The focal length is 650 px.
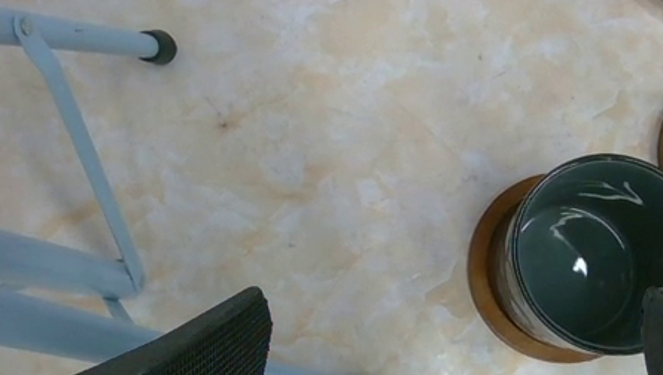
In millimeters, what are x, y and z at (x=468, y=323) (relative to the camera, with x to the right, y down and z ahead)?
(78, 78, 356)

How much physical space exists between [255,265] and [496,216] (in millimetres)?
141

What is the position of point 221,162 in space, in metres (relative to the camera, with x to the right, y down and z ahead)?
(-0.062, -0.014, 0.396)

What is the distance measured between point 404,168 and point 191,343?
28.1 centimetres

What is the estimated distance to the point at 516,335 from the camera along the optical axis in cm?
34.1

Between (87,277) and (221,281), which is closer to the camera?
(87,277)

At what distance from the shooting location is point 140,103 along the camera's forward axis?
0.411m

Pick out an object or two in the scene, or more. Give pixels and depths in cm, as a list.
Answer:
- dark cup (604, 259): 34.5 cm

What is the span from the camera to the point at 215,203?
39.1 centimetres

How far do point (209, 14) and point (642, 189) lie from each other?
0.278 metres

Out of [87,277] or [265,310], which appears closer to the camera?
[265,310]

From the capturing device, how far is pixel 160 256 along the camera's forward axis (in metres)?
0.387

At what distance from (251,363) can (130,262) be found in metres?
0.235

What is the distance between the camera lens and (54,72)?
27.7 cm

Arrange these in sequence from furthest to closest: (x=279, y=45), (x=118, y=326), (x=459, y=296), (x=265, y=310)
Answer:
(x=279, y=45) > (x=459, y=296) > (x=118, y=326) > (x=265, y=310)

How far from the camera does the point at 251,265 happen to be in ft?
1.246

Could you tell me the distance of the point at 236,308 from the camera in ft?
0.435

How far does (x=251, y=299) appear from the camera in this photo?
0.467 feet
